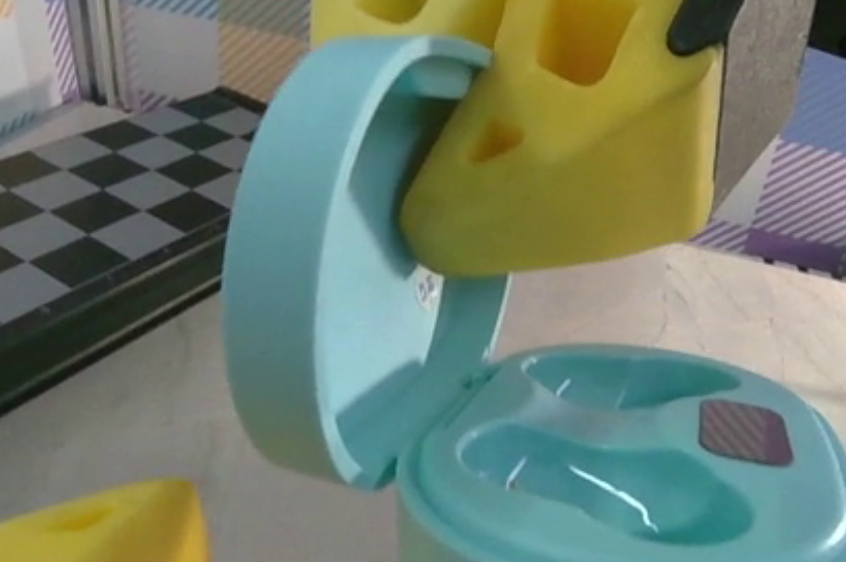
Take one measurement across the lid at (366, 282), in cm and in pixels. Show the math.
Physical size ≈ 4.0 cm
Edge pixels: (366, 38), (366, 486)
Size in the image = 486 − 38 = 448 px
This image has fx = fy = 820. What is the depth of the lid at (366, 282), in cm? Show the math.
Distance from the camera = focal length × physical size / size in the image = 820 × 4.0 / 448 = 7.3 cm
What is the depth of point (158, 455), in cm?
41.3
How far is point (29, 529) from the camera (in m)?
0.077
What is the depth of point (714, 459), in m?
0.076
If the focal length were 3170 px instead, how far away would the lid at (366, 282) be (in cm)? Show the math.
Distance from the camera = focal length × physical size / size in the image = 3170 × 4.0 / 448 = 28.3 cm
